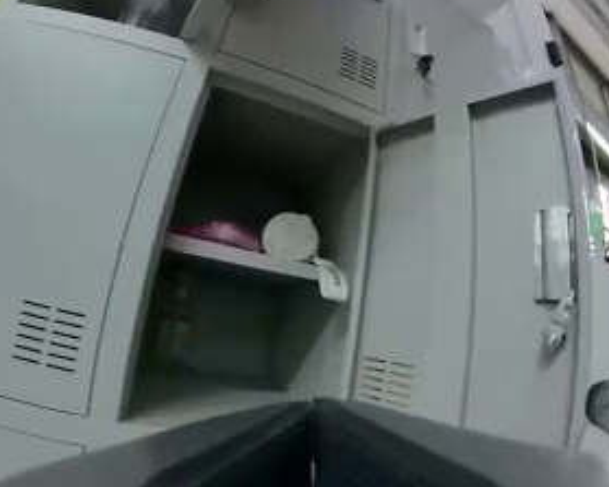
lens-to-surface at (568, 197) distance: 26 centimeters
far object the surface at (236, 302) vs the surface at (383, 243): the surface at (236, 302)
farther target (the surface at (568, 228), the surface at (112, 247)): the surface at (112, 247)
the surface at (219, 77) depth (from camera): 39 centimeters
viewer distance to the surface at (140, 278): 31 centimeters
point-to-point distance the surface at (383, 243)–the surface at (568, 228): 21 centimeters
